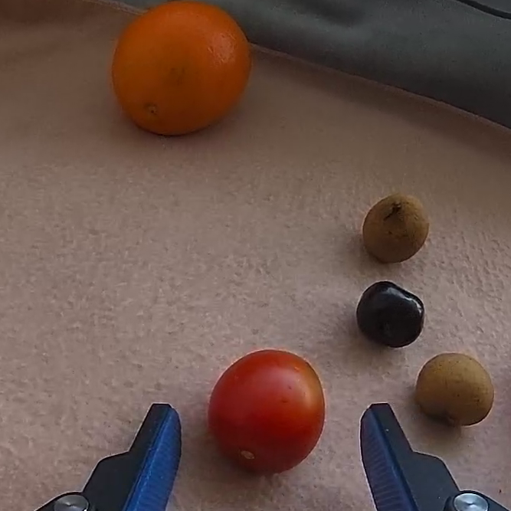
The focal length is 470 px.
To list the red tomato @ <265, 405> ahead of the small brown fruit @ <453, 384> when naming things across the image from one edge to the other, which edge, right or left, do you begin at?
Left.
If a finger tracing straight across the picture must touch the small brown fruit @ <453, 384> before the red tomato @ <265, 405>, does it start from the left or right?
Right.
